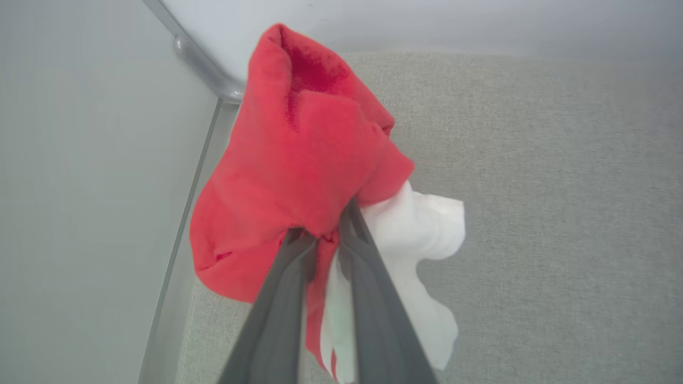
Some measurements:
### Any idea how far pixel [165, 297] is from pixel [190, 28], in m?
0.554 m

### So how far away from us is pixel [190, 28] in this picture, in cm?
52.3 cm

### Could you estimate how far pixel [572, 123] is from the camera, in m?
0.253 m

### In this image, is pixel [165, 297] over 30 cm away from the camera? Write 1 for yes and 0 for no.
1

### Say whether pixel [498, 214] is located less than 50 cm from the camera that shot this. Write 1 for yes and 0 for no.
1

